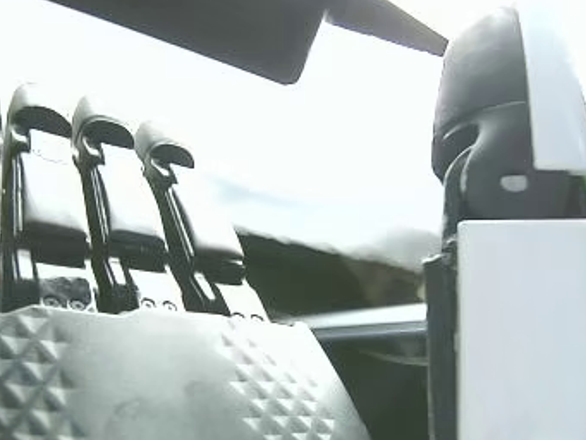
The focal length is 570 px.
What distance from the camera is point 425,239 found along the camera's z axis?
1.950 ft

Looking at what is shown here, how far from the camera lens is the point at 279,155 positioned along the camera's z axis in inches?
18.99

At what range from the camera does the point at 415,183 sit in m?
0.560

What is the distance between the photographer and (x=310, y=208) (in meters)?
0.519

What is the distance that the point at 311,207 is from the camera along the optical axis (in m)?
0.519
